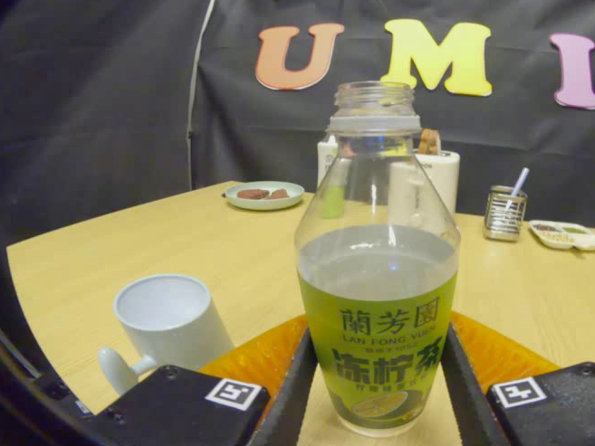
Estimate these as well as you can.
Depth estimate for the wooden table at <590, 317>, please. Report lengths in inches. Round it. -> 7 in.
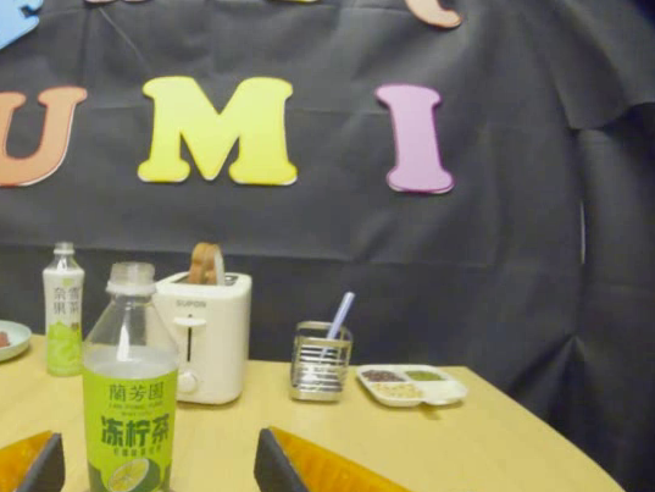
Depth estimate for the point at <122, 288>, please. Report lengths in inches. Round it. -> 8 in.
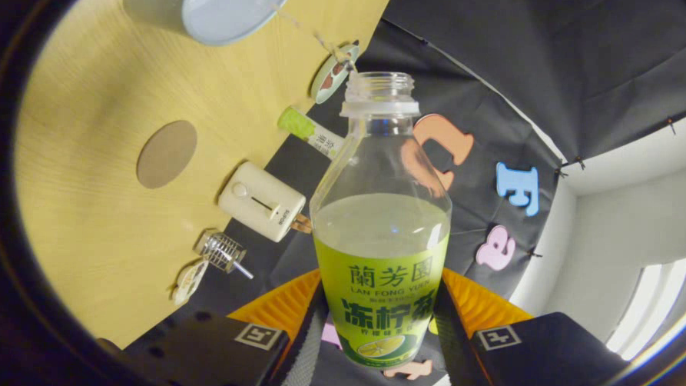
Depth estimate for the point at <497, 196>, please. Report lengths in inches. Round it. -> 41 in.
